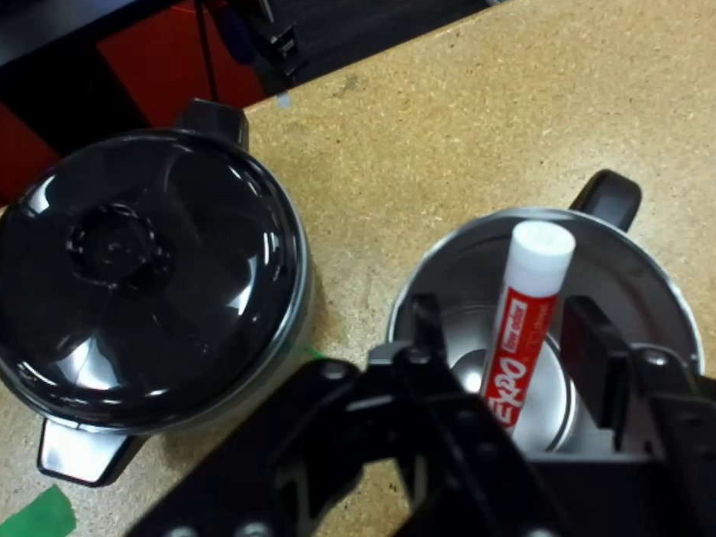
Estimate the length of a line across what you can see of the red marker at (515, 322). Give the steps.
True size ≈ 1.7 cm
Endpoints: (495, 316), (547, 333)
Size in the image = √((547 - 495)² + (333 - 316)²) = 55 px
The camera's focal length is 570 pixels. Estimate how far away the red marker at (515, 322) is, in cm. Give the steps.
Distance from the camera = focal length · true size / size in the image = 570 · 1.7 / 55 = 17.6 cm
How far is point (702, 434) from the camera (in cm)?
9.3
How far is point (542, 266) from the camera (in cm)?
16.3
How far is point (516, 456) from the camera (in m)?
0.09
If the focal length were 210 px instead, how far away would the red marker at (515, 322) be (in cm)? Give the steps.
Distance from the camera = focal length · true size / size in the image = 210 · 1.7 / 55 = 6.5 cm
